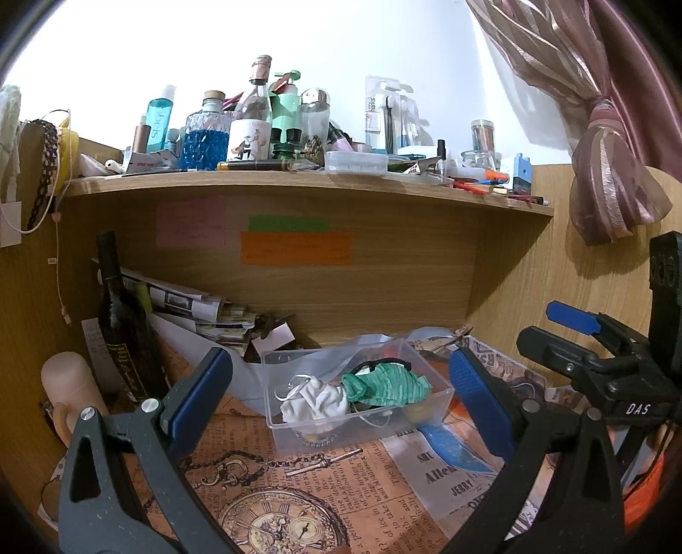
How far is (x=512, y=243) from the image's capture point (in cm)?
45.1

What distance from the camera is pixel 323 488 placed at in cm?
22.8

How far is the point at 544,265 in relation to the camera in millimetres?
367

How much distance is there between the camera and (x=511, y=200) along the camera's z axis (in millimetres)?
308

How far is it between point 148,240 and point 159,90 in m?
0.28

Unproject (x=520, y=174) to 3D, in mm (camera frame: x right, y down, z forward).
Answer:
(328, -183, 368)

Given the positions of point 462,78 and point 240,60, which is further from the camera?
point 462,78

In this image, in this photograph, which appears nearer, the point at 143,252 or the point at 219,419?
the point at 219,419

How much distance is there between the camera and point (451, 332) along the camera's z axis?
60.3 cm

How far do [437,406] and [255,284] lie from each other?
37.8cm

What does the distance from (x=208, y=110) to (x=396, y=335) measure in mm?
554

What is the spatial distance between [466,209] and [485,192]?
25.8cm

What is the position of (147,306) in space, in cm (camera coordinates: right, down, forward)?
(-27.4, 4.4, 29.8)

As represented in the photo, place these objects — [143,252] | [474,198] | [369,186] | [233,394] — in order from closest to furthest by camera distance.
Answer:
[369,186] < [474,198] < [233,394] < [143,252]

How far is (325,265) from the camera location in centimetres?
50.0

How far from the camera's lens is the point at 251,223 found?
449 millimetres

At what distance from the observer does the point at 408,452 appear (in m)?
0.28

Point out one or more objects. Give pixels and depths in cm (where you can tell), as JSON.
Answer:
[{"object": "green ribbed cloth", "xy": [384, 386], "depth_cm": 31.4}, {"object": "pink cylinder", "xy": [68, 379]}, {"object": "clear plastic box", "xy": [441, 399]}, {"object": "wooden shelf", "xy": [298, 179], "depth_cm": 24.6}, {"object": "dark wine bottle", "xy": [124, 324], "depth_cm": 23.0}, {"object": "crumpled white cloth", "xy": [316, 401], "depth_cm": 28.4}]
